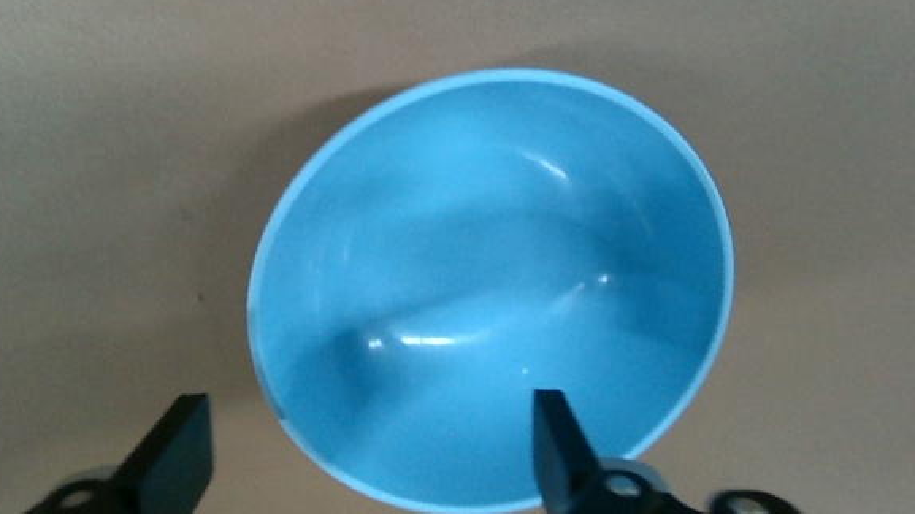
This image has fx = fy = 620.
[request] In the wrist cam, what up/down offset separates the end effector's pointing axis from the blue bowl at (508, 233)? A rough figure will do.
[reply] Up: 4 centimeters
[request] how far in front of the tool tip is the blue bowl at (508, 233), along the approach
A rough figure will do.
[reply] Approx. 6 centimeters
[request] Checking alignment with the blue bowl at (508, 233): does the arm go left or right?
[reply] Right
